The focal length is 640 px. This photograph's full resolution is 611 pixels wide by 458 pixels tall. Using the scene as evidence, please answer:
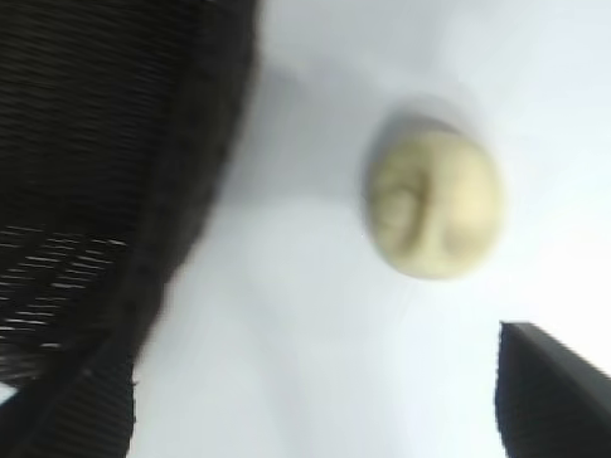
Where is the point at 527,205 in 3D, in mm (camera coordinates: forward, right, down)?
(269, 92, -10)

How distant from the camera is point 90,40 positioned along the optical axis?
291 millimetres

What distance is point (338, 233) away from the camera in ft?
0.943

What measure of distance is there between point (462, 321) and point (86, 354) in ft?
0.672

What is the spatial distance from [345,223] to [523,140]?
0.270ft

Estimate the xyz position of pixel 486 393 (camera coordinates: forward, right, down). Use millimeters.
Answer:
(284, 79, 71)

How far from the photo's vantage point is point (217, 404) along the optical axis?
0.304 m

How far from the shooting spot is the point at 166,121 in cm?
28.9

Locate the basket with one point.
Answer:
(44,135)

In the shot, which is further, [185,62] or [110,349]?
[185,62]

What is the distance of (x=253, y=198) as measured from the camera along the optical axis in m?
0.293

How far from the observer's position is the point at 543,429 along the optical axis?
100mm

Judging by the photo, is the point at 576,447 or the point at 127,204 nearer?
the point at 576,447

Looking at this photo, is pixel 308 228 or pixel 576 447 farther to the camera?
pixel 308 228

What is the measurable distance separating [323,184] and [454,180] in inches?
2.82

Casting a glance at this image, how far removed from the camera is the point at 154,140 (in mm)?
291

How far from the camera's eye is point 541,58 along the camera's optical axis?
0.264m

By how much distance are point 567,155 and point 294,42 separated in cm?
12.7

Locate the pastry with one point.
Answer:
[433, 204]
